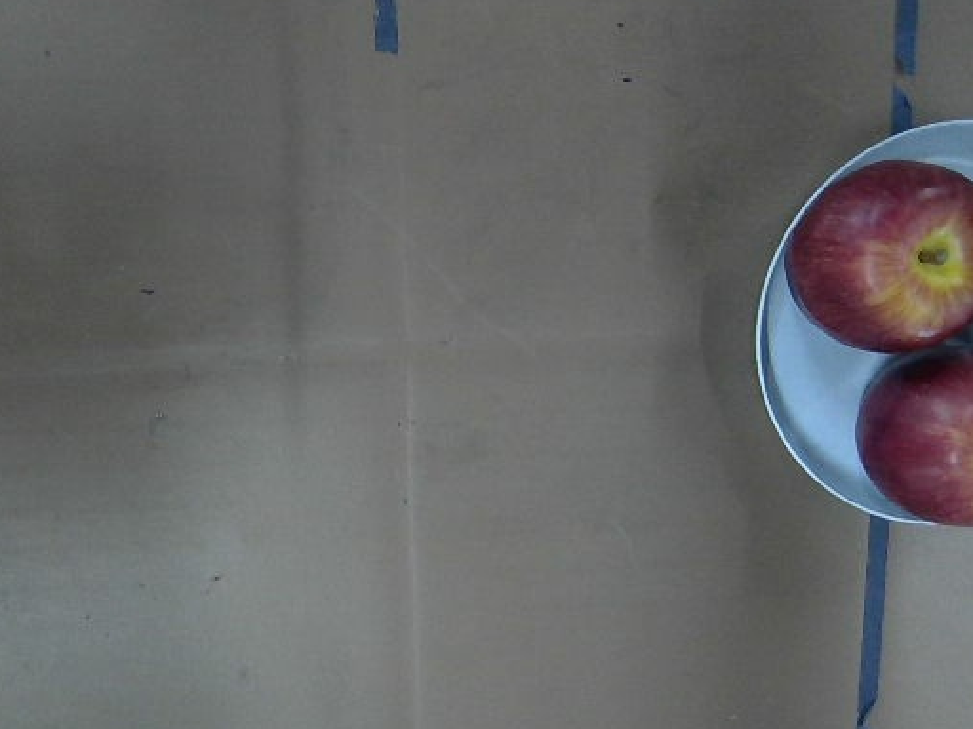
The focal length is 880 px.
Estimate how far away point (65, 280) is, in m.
0.41
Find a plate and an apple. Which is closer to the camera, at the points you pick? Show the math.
Plate: pixel (815, 379), depth ≈ 41.7 cm
Apple: pixel (888, 261), depth ≈ 34.6 cm
Depths: 34.6 < 41.7
Closer to the camera: apple
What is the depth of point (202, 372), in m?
0.42
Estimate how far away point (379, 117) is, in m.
0.40
